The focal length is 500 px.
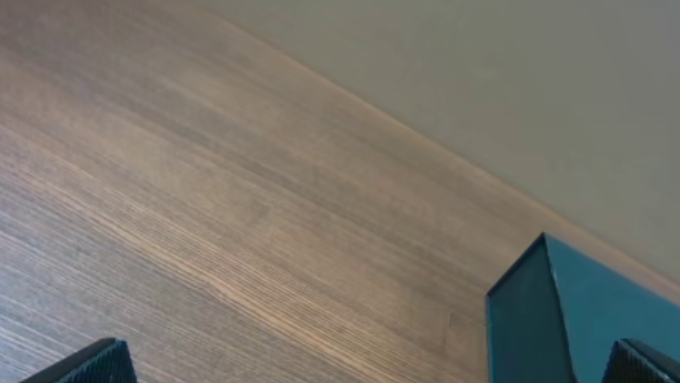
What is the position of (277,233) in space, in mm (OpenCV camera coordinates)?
(-45, 30, 373)

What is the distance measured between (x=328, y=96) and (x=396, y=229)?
0.217 meters

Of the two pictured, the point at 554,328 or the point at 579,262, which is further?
the point at 579,262

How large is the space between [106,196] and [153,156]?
0.186 ft

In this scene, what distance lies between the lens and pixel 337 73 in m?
0.625

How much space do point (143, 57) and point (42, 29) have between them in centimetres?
8.1

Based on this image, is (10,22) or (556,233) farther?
(556,233)

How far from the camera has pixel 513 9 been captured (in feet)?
1.767

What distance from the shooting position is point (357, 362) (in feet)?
1.034

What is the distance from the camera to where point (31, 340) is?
24.4cm

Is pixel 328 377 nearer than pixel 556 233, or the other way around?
pixel 328 377

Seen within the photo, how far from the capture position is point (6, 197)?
0.974 feet

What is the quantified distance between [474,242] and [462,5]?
0.267m

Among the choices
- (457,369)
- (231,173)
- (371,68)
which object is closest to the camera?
(457,369)

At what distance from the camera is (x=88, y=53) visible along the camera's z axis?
0.440 metres

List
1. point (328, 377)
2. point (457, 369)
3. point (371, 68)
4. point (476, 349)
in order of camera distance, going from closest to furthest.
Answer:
point (328, 377) → point (457, 369) → point (476, 349) → point (371, 68)

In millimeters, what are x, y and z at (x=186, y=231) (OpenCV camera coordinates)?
(-100, 26, 337)

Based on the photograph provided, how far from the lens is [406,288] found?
1.280 ft

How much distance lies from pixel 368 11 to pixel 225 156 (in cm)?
27.7

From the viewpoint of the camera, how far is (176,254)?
318 millimetres

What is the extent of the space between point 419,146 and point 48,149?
38.3 centimetres

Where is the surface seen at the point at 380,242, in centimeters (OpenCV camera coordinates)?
(3.5, 4.2, 42.0)

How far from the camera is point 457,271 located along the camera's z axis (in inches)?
17.14
